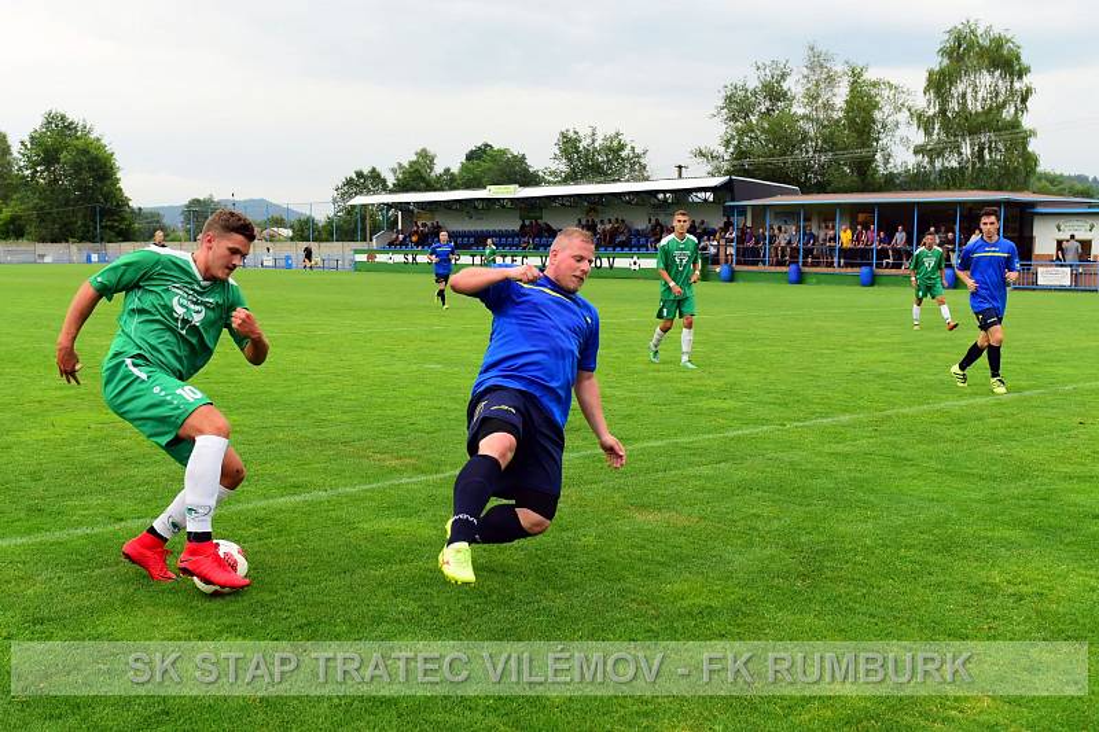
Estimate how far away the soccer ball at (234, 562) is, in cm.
502.3
